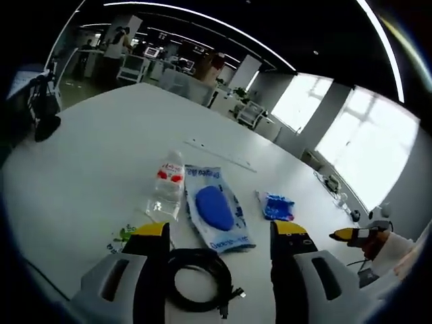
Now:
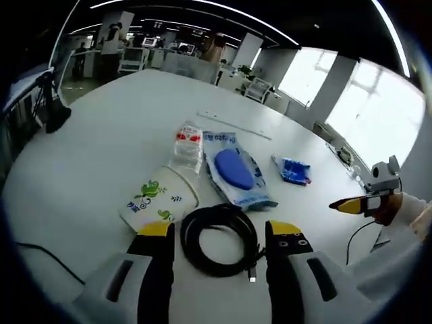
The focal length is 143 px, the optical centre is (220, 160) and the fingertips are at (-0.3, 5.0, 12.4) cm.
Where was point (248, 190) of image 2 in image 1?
[227, 230]
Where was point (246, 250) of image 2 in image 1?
[220, 289]
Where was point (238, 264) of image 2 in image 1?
[211, 302]
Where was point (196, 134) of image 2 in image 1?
[177, 173]
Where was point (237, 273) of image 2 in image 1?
[209, 310]
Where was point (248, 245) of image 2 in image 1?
[221, 285]
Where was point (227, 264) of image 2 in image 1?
[200, 302]
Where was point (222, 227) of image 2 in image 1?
[198, 267]
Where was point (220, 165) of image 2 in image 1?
[200, 204]
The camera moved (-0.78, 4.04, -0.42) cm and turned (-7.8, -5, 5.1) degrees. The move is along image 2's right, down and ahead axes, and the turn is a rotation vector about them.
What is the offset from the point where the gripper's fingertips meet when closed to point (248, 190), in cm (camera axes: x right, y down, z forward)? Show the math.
In image 1: (227, 230)
Lens distortion: too large to triangulate
Depth by eye ~ 26.8 cm
Right of the camera ~ 5.5 cm
Down from the camera ~ 5.7 cm
Offset = (right, down, depth) - fingertips = (5.5, 5.7, 26.8) - (-0.3, 5.0, 12.4) = (5.8, 0.7, 14.4) cm
Would closing now pinch that exact spot? no
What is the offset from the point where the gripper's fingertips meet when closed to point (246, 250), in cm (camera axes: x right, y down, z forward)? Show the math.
In image 1: (220, 289)
Lens distortion: too large to triangulate
Depth by eye ~ 17.1 cm
Right of the camera ~ 3.7 cm
Down from the camera ~ 12.7 cm
Offset = (right, down, depth) - fingertips = (3.7, 12.7, 17.1) - (-0.3, 5.0, 12.4) = (4.0, 7.7, 4.7) cm
Would closing now pinch that exact spot? no
